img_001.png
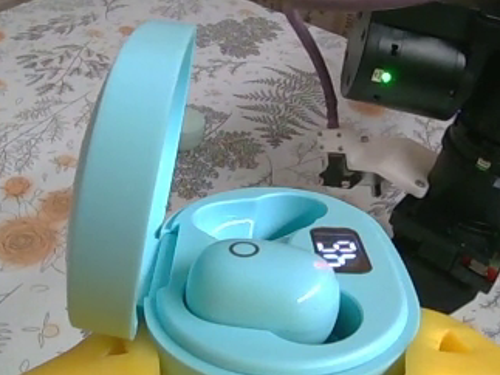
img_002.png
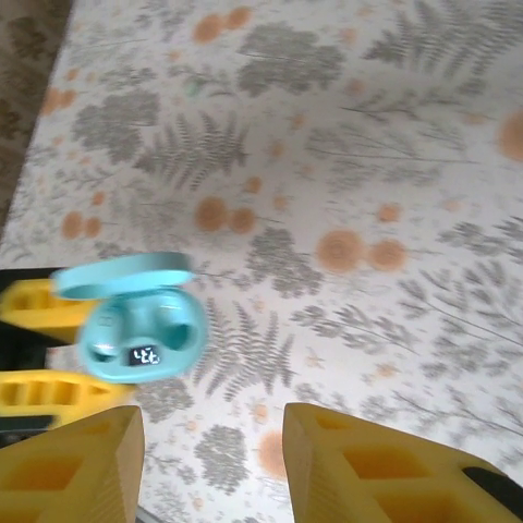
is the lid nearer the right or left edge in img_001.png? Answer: left
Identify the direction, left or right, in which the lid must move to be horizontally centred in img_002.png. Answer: right
